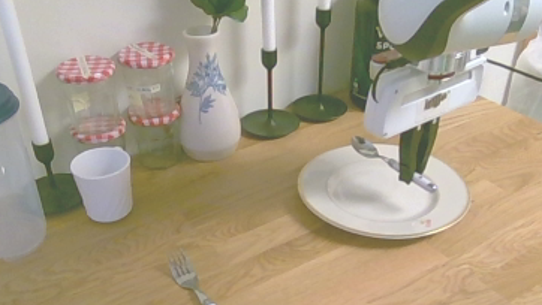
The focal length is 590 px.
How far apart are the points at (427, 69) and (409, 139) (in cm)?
11.2
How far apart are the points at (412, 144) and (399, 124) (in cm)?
6.6
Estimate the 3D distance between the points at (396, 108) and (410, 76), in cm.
4.1
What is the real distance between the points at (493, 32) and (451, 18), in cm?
7.7
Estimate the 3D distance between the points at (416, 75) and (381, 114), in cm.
6.6
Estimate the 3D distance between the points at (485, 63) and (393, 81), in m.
0.168
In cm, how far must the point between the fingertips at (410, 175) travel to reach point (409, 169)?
2.3
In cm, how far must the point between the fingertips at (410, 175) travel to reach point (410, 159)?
4.1
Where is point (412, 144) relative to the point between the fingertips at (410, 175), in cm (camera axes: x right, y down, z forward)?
-1.2, -3.9, -5.3
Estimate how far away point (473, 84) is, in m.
0.807
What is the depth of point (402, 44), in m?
0.595
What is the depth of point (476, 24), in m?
0.581
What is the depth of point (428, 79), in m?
0.737
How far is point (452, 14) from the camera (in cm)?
54.0
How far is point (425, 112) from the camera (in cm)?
77.0
